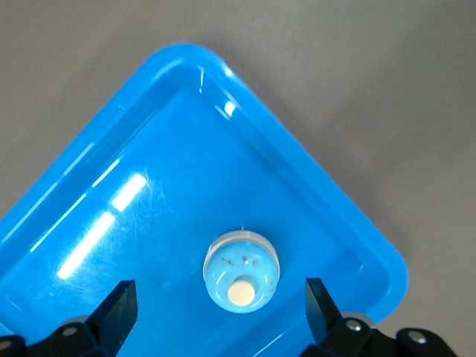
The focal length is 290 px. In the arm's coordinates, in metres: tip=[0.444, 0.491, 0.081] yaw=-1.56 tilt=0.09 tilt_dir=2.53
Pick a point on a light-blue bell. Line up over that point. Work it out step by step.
Light-blue bell: at (242, 271)
Going straight down, the gripper lands at: (229, 238)
Error right in the picture ≈ 0.010 m
Error up in the picture ≈ -0.019 m
Picture right, in the arm's axes = (cos(yaw), sin(yaw)) = (cos(-1.56), sin(-1.56)) = (0.011, -1.000)
Picture up, in the arm's axes = (-sin(yaw), cos(yaw)) = (1.000, 0.011)
Move = error right · picture right + error up · picture up = 0.010 · (0.011, -1.000) + (-0.019) · (1.000, 0.011) = (-0.019, -0.010) m
New position = tip + move = (0.444, 0.491) + (-0.019, -0.010) = (0.425, 0.481) m
Distance to move = √((-0.019)² + (-0.010)²) = 0.021 m
Lined up to begin with (within 0.02 m)? 0.021 ≥ 0.02, so no
